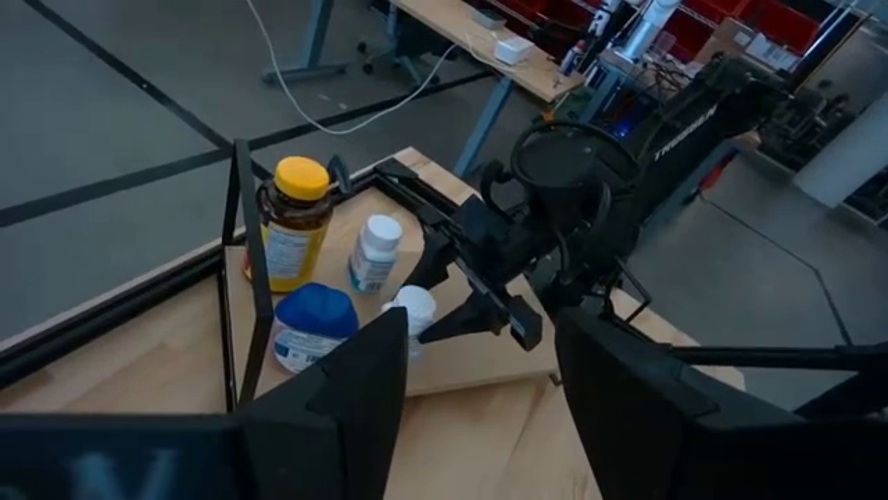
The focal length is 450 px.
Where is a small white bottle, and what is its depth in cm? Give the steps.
Pixel: (375, 256)
Edge pixels: (359, 290), (391, 216)
Apparent size = √((391 − 359)² + (290 − 216)²) = 81 px
Actual size ≈ 9.1 cm
Depth = focal length × actual size ÷ apparent size = 450 × 9.1 ÷ 81 = 50.6 cm
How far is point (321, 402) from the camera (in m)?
0.06
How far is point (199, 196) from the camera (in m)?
1.83
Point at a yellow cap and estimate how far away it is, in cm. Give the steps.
Pixel: (300, 174)
Edge pixels: (275, 171), (327, 184)
Apparent size = √((327 − 275)² + (184 − 171)²) = 54 px
Actual size ≈ 4.8 cm
Depth = focal length × actual size ÷ apparent size = 450 × 4.8 ÷ 54 = 40.0 cm
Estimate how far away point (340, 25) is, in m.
3.93
